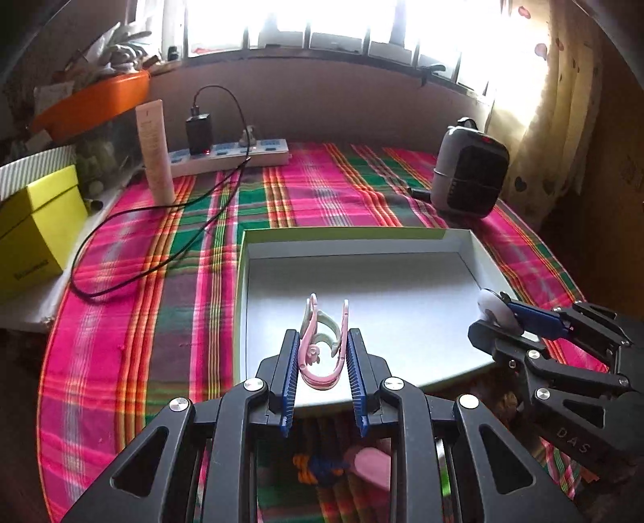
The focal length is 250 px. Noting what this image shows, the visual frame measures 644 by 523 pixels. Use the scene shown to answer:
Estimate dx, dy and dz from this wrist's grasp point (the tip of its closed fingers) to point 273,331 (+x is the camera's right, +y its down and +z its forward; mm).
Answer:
(-36, 8, 49)

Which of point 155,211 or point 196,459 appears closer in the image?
point 196,459

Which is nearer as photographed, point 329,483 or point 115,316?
point 329,483

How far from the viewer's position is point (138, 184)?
32.9 cm

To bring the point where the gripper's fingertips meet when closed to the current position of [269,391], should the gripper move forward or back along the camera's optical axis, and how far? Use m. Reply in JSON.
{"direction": "back", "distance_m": 0.057}

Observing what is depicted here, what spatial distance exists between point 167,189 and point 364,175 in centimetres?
30.3

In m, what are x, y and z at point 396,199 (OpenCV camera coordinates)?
(0.105, -0.105, 0.329)

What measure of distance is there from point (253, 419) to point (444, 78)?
786mm

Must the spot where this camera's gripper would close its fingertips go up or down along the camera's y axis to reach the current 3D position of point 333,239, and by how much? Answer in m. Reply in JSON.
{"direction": "up", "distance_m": 0.065}

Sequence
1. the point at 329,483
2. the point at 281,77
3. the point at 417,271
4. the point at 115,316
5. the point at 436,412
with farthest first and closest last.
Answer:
the point at 281,77 > the point at 417,271 > the point at 115,316 > the point at 329,483 > the point at 436,412

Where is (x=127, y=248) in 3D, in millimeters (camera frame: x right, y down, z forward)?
(-225, -30, 222)

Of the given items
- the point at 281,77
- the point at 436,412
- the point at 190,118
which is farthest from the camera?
the point at 281,77

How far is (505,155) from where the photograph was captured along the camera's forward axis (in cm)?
25.0

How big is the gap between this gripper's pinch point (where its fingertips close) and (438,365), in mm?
106

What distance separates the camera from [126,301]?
0.587 feet

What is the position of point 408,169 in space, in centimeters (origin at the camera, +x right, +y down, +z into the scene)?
(17.0, -20.5, 43.6)

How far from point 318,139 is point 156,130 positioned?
1.317 ft

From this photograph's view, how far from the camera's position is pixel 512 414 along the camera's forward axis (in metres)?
0.14

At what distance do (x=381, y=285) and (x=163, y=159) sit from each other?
0.30m

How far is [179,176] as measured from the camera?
0.34 meters

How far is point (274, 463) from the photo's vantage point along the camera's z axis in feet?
0.39

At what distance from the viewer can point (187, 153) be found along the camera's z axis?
0.35m

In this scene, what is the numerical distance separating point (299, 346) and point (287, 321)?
0.258 feet

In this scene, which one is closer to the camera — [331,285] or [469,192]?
[331,285]

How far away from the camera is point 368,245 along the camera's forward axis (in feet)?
0.77

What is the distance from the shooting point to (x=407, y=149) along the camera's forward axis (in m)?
0.58

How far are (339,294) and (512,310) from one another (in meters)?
0.14
